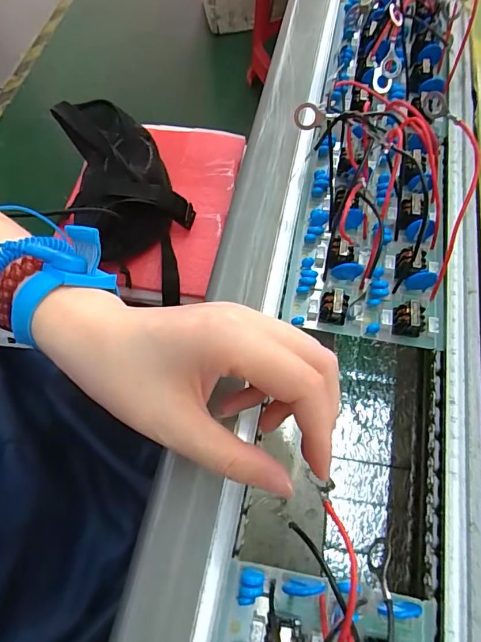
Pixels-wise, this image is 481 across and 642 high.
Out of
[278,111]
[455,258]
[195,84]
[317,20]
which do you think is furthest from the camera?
[195,84]

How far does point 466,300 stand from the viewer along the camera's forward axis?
0.260 meters

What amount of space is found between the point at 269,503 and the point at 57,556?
18.0cm

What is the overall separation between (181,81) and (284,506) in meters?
1.743

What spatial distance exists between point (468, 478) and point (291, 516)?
14.3 cm

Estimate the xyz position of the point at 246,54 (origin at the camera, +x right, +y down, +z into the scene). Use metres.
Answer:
(0.021, -0.974, 1.485)

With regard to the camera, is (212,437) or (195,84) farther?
(195,84)

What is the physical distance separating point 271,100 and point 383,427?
275mm

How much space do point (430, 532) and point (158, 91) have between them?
185.4 centimetres

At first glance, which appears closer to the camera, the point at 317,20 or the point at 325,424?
the point at 325,424

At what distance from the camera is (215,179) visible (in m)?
0.637

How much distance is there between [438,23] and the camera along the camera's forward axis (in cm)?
33.6

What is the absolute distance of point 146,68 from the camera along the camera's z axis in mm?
1687

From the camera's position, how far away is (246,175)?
30.7 cm

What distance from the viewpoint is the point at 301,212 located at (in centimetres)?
29.6

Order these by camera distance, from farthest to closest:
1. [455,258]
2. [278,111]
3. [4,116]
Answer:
1. [4,116]
2. [278,111]
3. [455,258]

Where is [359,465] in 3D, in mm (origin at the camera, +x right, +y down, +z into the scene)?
(91, 109, 324)

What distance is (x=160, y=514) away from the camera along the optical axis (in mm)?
222

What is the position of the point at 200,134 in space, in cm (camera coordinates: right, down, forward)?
(-6.5, -30.6, 67.6)

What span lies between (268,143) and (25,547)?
1.219ft

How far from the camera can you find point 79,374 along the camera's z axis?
0.188 m

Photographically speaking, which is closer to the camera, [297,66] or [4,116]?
[297,66]

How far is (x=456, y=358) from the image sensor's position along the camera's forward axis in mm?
248
